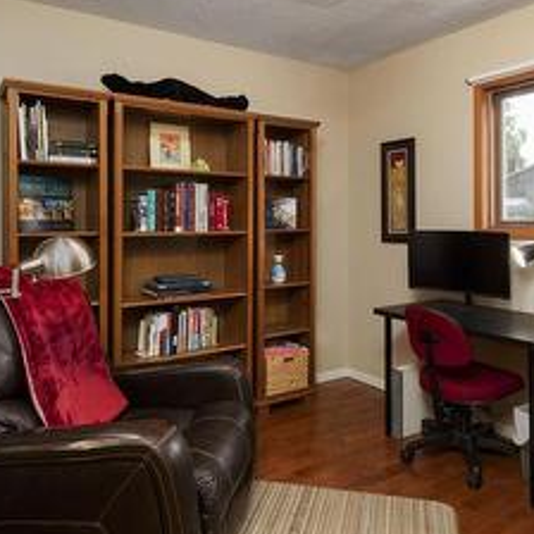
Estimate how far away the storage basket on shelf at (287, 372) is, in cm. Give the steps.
Opposite edges: (287, 341), (287, 394)
Real size ≈ 33.8 cm
Size in pixels = 394 - 341 = 53 px
Focal length ≈ 520 px
Depth = focal length · real size / size in pixels = 520 · 33.8 / 53 = 331.6 cm
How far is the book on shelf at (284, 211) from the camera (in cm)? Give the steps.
Opposite edges: (282, 196), (282, 230)
Real size ≈ 22.8 cm
Size in pixels = 230 - 196 = 34 px
Depth = focal length · real size / size in pixels = 520 · 22.8 / 34 = 348.7 cm
